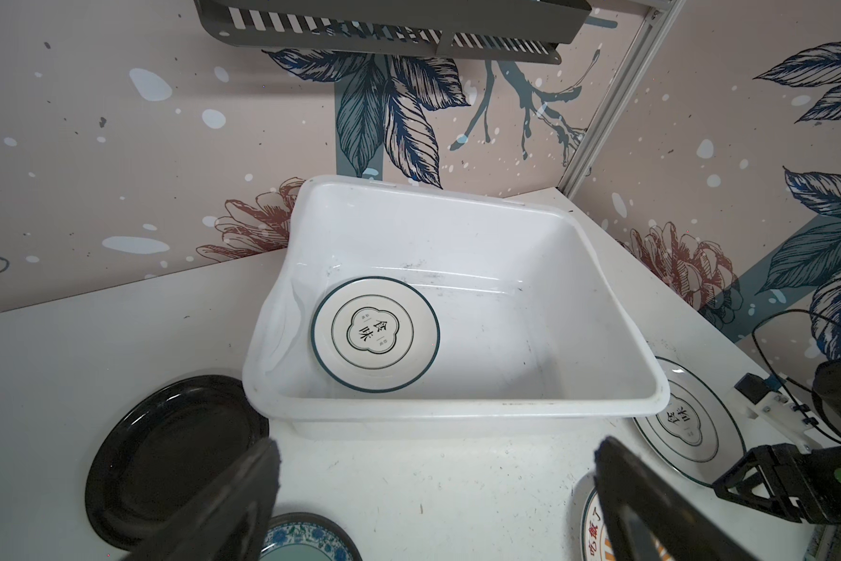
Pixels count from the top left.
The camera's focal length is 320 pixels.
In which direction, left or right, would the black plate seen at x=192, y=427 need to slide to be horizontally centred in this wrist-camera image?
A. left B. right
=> B. right
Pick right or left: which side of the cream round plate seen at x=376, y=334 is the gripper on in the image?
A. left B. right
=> B. right
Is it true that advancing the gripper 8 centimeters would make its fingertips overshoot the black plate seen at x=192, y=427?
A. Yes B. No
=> B. No
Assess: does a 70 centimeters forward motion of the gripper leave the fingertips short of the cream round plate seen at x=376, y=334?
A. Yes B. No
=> B. No
